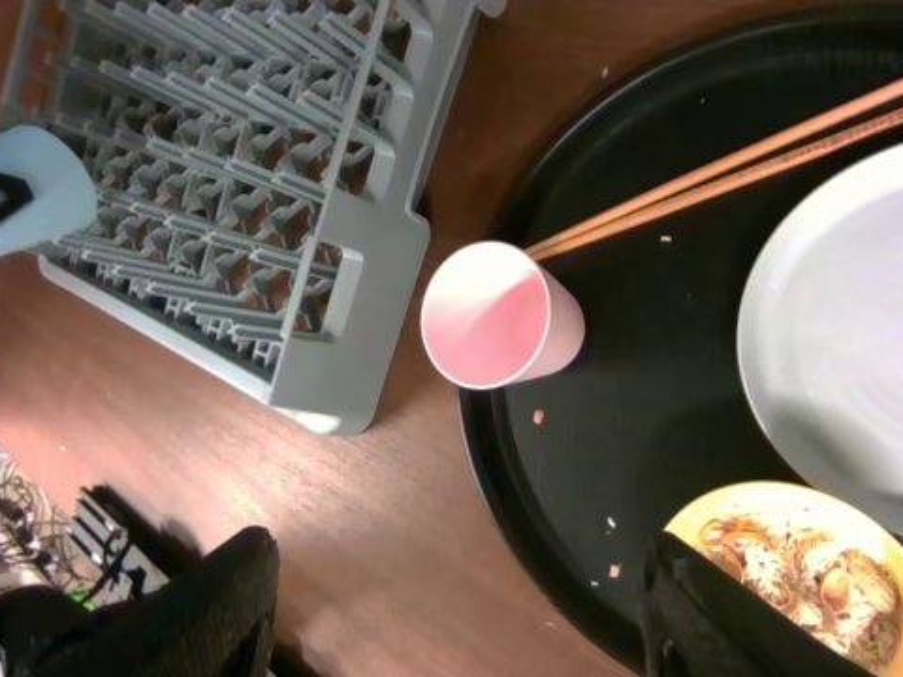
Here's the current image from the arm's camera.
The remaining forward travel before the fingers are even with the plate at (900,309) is 20.4 centimetres.
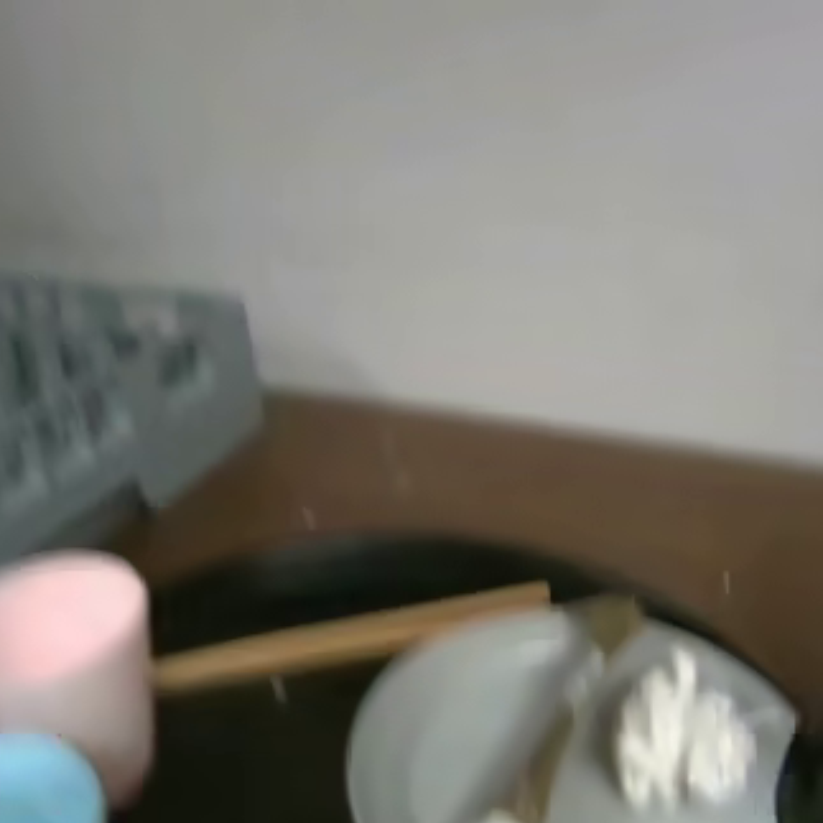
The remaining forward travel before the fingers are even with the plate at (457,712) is 22.3 centimetres.
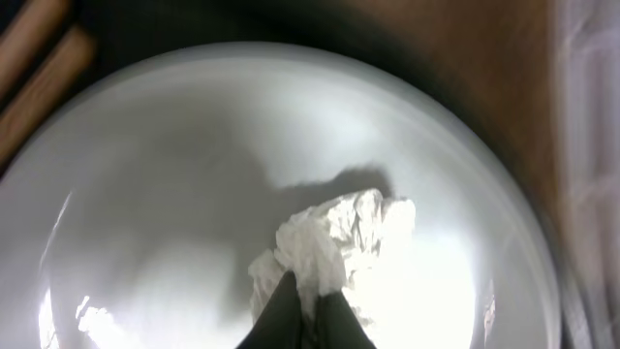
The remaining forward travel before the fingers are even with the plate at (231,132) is 3.0 centimetres.
